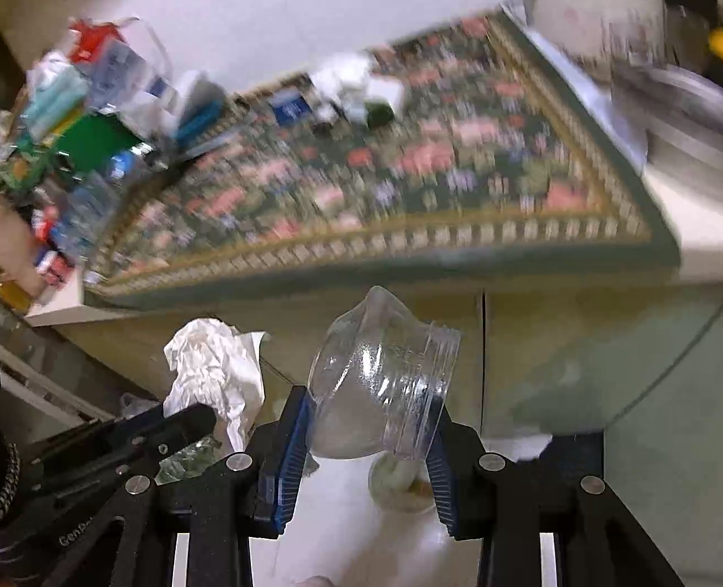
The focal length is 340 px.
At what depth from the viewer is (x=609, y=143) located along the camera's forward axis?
26.0cm

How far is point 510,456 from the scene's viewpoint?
0.77m

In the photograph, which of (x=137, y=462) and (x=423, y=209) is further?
(x=423, y=209)

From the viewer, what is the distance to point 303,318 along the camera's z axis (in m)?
0.37

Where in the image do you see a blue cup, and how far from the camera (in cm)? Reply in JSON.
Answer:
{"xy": [290, 107], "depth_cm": 49.7}

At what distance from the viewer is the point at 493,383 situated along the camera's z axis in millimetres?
465

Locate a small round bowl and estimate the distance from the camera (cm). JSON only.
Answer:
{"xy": [399, 482], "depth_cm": 78.7}

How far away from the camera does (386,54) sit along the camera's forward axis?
56.5cm

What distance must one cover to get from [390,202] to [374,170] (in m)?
0.06

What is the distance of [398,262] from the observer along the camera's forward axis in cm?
25.5

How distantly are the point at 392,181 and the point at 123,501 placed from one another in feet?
1.03

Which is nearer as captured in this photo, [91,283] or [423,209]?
[423,209]

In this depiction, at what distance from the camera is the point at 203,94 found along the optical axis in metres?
0.65

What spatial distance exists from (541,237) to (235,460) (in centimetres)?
23.6

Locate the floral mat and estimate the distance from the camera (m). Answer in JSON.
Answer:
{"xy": [426, 167], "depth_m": 0.312}

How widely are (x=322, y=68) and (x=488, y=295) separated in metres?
0.42

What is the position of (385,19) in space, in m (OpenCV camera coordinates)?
(0.048, -0.543, 0.513)

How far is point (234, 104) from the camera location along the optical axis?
2.196ft

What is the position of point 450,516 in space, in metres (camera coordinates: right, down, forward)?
(0.020, 0.050, 0.063)

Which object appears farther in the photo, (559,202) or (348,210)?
(348,210)
